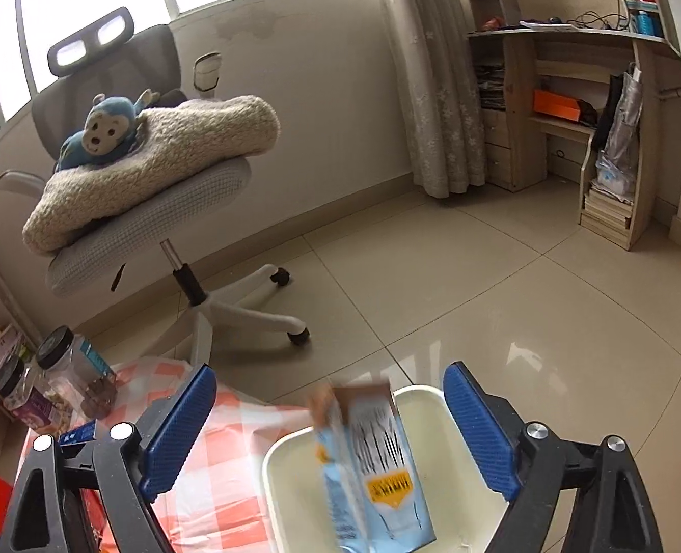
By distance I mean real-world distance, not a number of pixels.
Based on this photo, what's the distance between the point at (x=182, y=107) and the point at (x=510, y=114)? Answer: 1175 mm.
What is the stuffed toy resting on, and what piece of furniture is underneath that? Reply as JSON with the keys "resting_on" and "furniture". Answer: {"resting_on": "fluffy beige cushion", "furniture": "office chair"}
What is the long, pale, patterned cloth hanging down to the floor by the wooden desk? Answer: It is a curtain.
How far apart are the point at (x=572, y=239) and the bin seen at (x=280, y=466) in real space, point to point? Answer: 1085 mm.
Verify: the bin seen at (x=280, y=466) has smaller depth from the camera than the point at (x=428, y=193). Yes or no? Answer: Yes.
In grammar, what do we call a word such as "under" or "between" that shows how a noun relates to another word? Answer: A preposition
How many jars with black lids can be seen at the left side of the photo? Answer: Two jars
